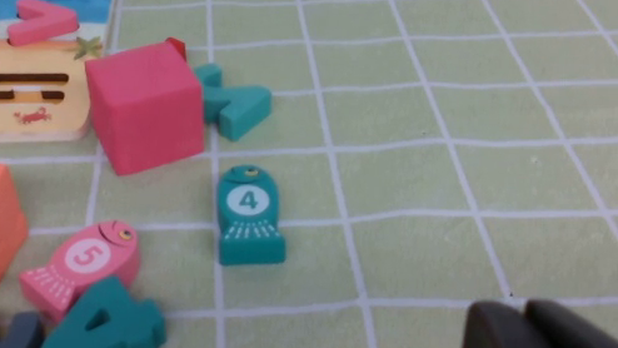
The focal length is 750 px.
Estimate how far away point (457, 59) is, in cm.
37.1
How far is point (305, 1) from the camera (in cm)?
41.5
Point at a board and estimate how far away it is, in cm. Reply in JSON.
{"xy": [16, 93], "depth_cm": 34.4}
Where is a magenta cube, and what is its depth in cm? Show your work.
Pixel: (145, 89)
Opposite edges: (131, 49), (162, 164)
Span in pixels = sqrt((162 - 131)**2 + (164 - 49)**2) = 119 px
Real span ~ 4.9 cm
Distance = focal length * real span / span in pixels = 750 * 4.9 / 119 = 30.9 cm
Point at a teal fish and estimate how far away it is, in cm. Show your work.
Pixel: (248, 199)
Opposite edges: (218, 216), (278, 213)
Span in pixels = sqrt((278 - 218)**2 + (216 - 213)**2) = 60 px
Real span ~ 2.2 cm
Distance = focal length * real span / span in pixels = 750 * 2.2 / 60 = 27.5 cm
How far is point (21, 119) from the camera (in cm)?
33.0
